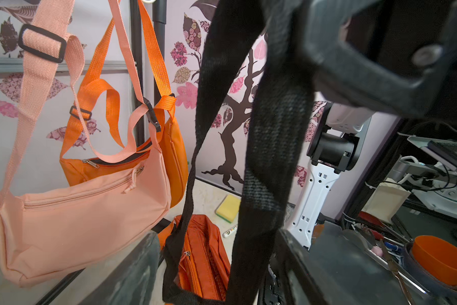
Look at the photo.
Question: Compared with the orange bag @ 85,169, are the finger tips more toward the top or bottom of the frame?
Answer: bottom

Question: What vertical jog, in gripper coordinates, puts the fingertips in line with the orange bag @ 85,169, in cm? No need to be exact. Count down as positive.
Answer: 11

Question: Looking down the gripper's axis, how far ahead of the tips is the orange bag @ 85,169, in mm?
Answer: 235

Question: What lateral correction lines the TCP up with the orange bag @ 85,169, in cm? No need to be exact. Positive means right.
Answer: -27

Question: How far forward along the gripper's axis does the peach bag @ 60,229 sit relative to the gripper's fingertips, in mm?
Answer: 126

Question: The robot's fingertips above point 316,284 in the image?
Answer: yes

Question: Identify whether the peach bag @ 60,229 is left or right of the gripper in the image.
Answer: left

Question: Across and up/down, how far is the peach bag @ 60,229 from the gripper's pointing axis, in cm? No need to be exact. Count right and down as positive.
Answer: -25, 15

